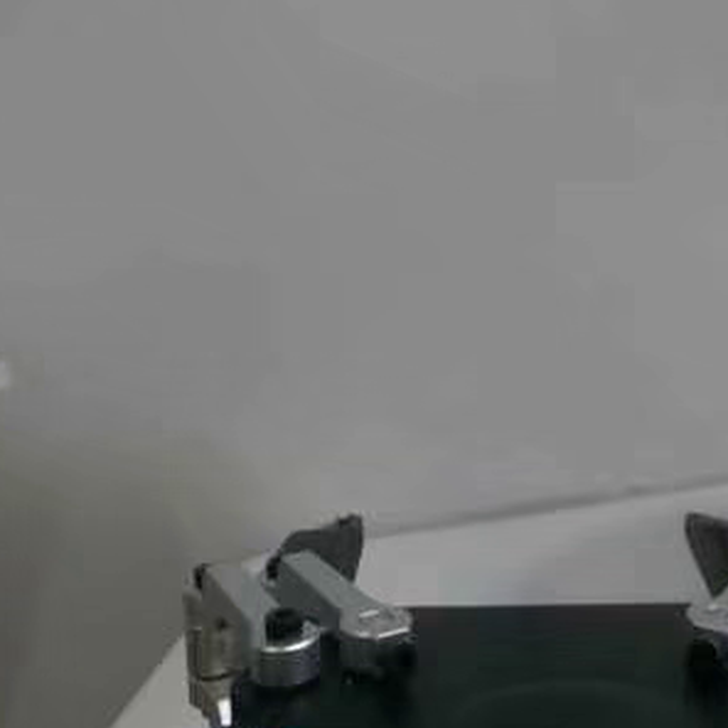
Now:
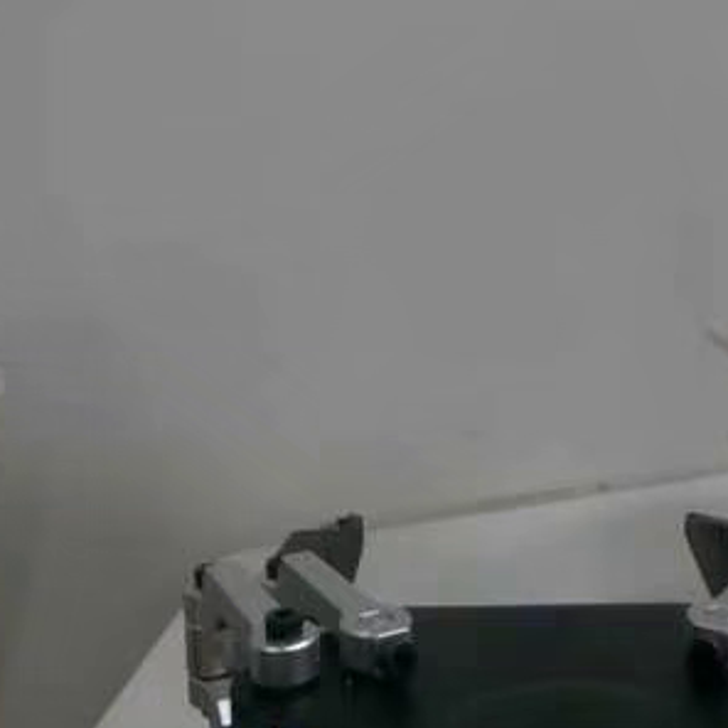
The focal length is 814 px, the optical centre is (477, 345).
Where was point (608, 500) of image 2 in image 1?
[638, 506]
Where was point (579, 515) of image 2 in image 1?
[607, 521]
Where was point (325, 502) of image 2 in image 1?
[341, 507]
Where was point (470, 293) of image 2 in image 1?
[494, 289]
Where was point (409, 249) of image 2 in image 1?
[430, 243]
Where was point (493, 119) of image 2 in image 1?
[518, 107]
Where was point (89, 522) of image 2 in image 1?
[101, 525]
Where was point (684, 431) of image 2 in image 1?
[718, 434]
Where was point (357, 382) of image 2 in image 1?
[376, 381]
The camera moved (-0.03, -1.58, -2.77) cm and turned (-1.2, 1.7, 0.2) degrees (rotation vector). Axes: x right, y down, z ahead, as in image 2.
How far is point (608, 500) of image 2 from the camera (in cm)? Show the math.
Same point in image 1: (638, 506)
Lens distortion: small
Corrected for the turn = (638, 506) rotated by (1.2, -1.7, -0.2) degrees = (613, 487)
Parallax in y = 487 - 500 = -13 px
Pixels from centre = 487 - 345 = 142 px
Depth = (focal length * move down - pixels from centre * move ahead) / parallax = (814 * (-1.58) - 142 * (-2.77)) / (-13) = (-1286.12 - (-393.34)) / (-13) = -892.78 / (-13) = 68.7 cm
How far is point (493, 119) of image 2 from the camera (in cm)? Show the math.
Same point in image 1: (518, 107)
Lens distortion: small
Corrected for the turn = (518, 107) rotated by (1.2, -1.7, -0.2) degrees = (493, 89)
Parallax in y = 89 - 119 = -30 px
Pixels from centre = 89 - 345 = -256 px
Depth = (focal length * move down - pixels from centre * move ahead) / parallax = (814 * (-1.58) - (-256) * (-2.77)) / (-30) = (-1286.12 - 709.12) / (-30) = -1995.24 / (-30) = 66.5 cm
